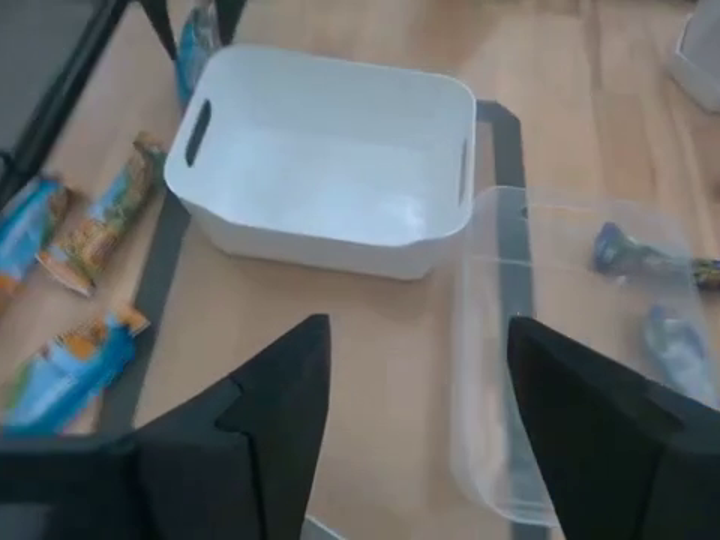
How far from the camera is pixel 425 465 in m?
0.32

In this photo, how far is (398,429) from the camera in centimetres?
32.5

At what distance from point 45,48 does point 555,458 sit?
551 mm

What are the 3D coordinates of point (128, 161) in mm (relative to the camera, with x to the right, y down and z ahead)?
(-182, -85, 388)

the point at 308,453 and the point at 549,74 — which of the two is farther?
the point at 549,74

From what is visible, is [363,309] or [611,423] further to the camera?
[363,309]

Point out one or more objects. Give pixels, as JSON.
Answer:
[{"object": "smooth white plastic tray", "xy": [330, 225]}, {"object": "clear plastic tray", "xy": [488, 375]}]

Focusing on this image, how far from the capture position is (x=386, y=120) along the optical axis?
396 millimetres

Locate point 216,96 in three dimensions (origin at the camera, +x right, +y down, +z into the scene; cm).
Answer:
(-10.6, -12.9, 36.6)

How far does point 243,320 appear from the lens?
354mm

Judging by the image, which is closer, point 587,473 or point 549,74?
point 587,473

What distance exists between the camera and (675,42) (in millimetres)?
513

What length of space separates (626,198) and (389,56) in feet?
0.85

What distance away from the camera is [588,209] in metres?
0.41

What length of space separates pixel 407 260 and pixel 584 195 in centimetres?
19.1

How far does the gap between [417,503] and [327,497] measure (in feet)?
0.19

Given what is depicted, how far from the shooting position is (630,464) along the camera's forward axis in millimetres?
63

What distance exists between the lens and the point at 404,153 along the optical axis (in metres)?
0.42
